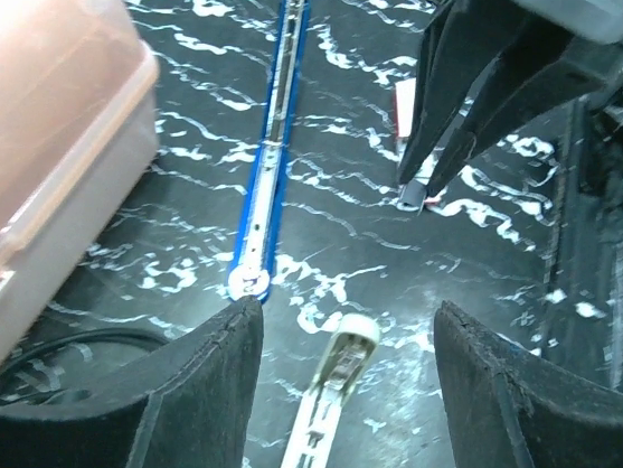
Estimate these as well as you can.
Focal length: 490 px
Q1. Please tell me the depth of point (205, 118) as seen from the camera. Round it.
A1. It's about 48 centimeters away.

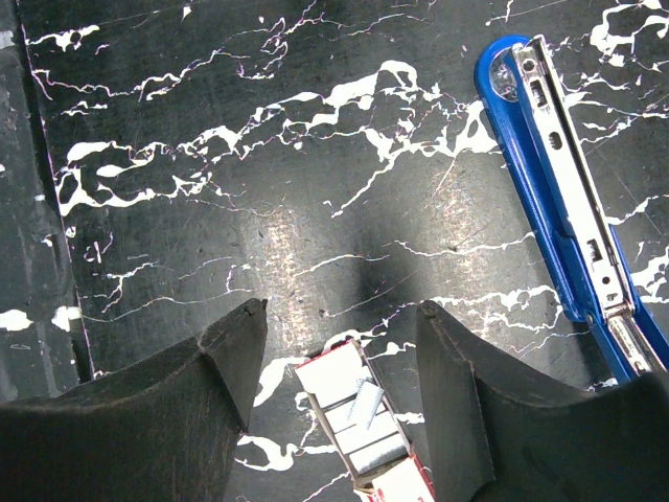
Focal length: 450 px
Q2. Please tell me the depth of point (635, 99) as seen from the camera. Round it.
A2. It's about 23 centimeters away.

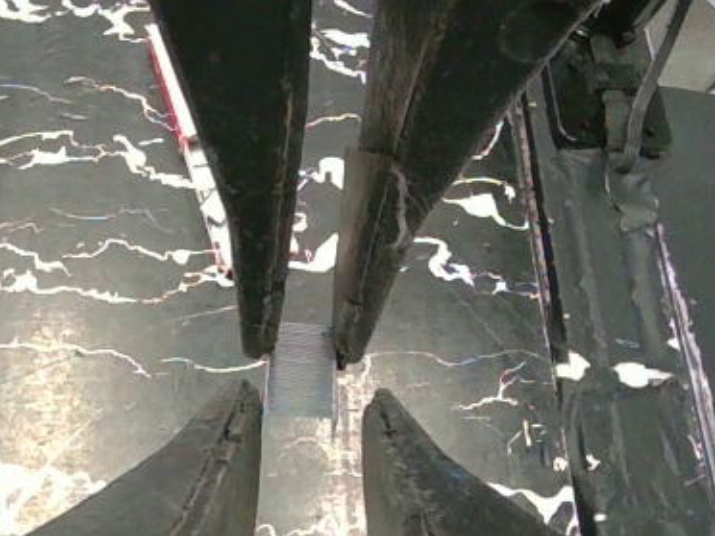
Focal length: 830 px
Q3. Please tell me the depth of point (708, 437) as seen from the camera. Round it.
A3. It's about 40 centimeters away.

